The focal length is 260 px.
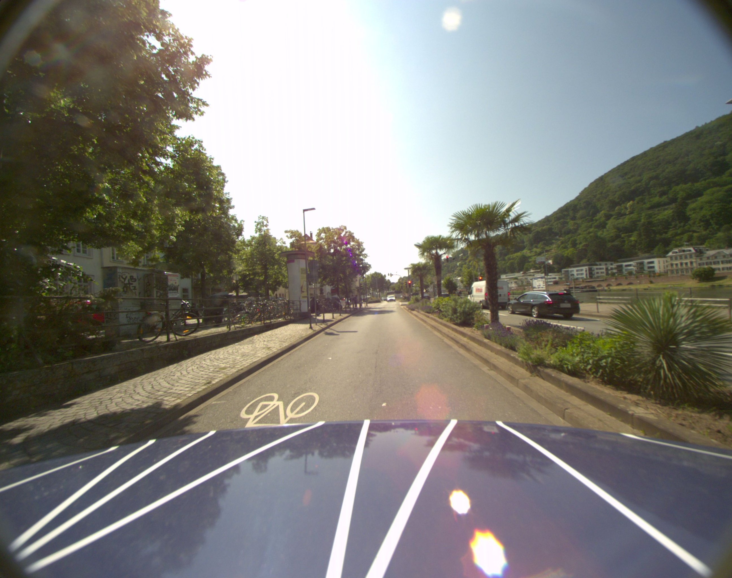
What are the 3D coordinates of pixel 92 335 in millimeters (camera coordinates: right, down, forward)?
(-5261, 830, 4912)

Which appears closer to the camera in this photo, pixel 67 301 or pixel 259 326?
pixel 67 301

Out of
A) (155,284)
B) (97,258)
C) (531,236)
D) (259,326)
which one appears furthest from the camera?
(97,258)

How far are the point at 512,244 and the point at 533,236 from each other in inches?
21.3

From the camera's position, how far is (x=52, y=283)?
4.56 metres

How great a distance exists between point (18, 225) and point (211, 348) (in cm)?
430

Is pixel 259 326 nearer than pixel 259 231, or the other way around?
pixel 259 326

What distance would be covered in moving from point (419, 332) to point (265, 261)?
16485 mm

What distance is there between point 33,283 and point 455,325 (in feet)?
35.0

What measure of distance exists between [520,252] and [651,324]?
4394mm

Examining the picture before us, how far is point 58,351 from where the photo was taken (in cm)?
433

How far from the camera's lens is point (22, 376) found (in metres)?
3.74

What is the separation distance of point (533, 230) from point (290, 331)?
9.65 metres

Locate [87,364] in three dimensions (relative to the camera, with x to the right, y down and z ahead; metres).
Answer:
(-5.14, 1.33, 4.72)

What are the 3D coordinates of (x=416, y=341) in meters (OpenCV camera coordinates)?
(1.70, 1.71, 8.83)

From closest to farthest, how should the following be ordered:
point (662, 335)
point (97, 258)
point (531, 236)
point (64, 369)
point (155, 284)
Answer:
point (662, 335) → point (64, 369) → point (531, 236) → point (155, 284) → point (97, 258)

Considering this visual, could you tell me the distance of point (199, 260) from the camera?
44.8ft

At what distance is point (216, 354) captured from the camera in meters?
7.25

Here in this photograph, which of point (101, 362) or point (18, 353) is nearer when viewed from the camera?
point (18, 353)

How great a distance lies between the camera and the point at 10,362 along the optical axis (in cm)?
358

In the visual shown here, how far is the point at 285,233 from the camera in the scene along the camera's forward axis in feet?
105

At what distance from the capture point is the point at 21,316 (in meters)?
3.94

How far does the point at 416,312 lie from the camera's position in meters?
18.4
